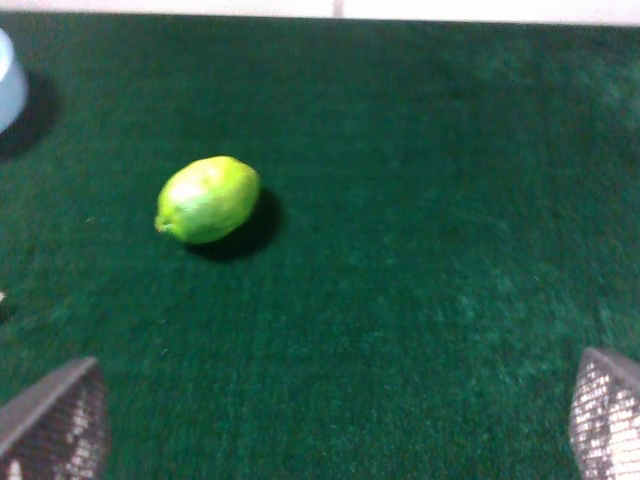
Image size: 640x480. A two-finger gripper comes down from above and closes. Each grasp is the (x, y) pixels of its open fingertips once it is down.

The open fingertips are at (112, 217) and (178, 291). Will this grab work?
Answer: No

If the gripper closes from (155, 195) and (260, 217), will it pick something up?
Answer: Yes

